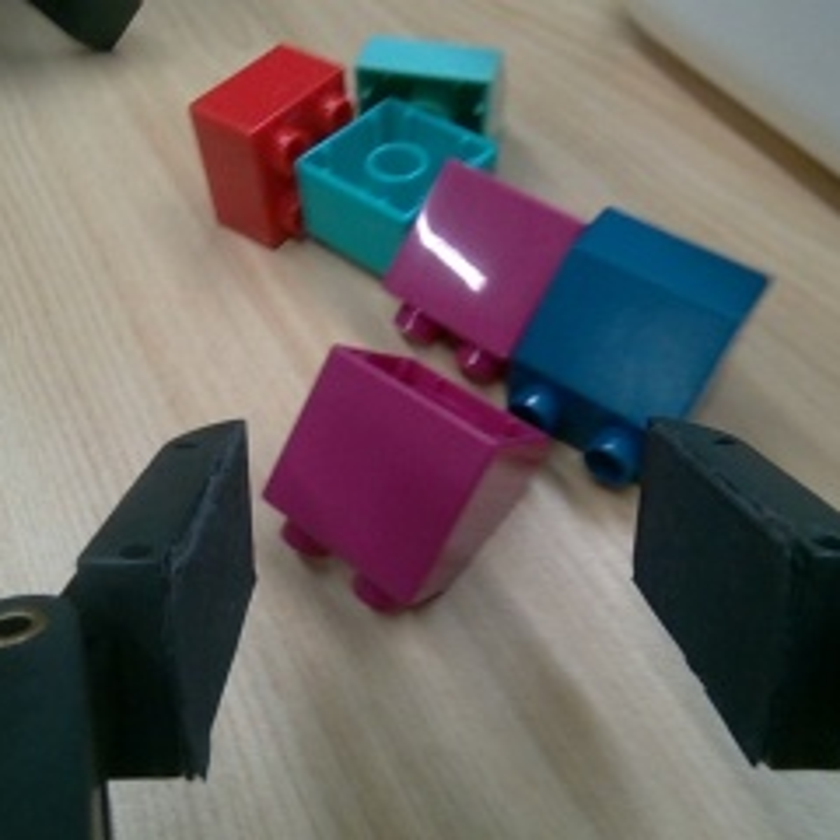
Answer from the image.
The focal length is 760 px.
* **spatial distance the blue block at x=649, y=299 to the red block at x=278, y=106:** 8.7 cm.
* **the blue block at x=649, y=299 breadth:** 3.0 cm.
